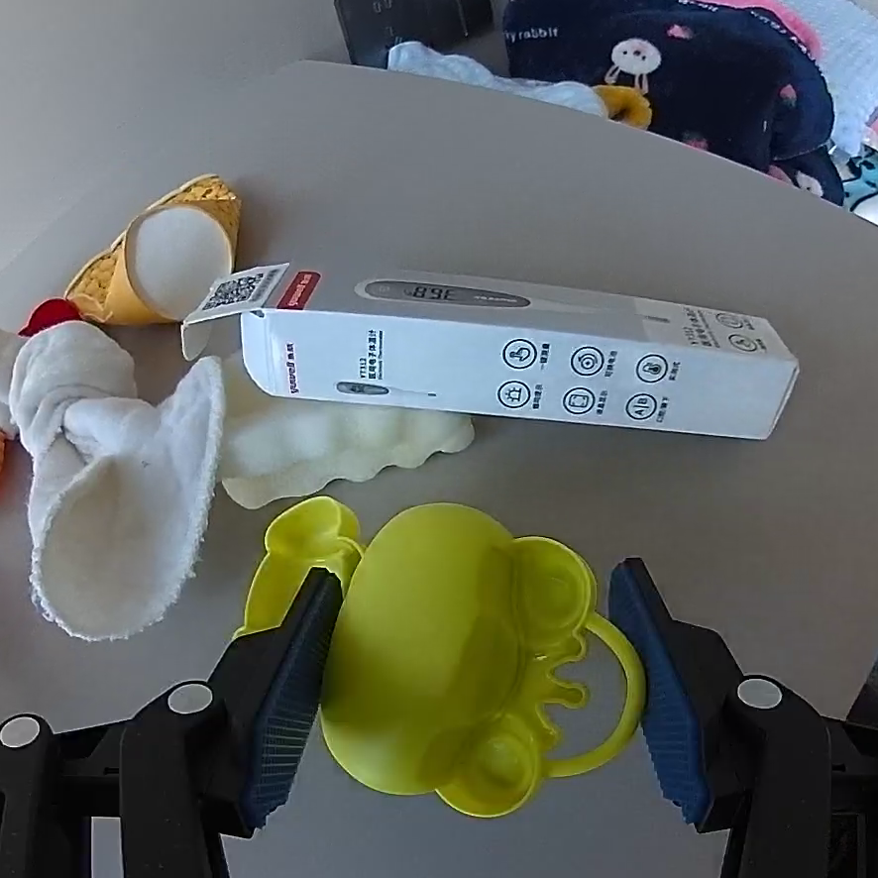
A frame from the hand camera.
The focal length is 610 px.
the white thermometer box measured width (centimeters)	4
